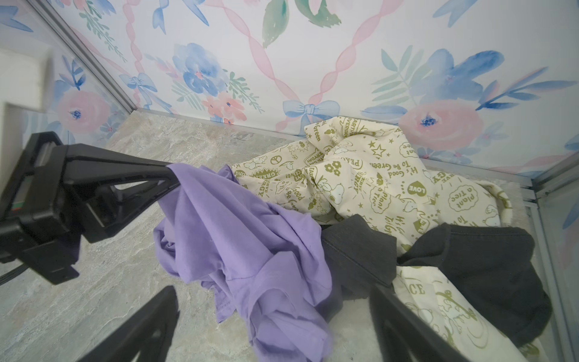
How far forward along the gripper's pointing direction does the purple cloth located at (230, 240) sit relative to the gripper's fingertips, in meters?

Approx. 0.100 meters.

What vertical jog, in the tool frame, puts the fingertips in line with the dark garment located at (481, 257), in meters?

Move the gripper 0.155 meters down.

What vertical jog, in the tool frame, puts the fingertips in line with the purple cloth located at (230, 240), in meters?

Move the gripper 0.058 meters down.

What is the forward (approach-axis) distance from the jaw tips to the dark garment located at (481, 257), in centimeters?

Close to 16.9 centimeters.

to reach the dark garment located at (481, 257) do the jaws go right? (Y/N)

Y

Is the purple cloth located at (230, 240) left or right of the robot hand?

Left, no doubt.

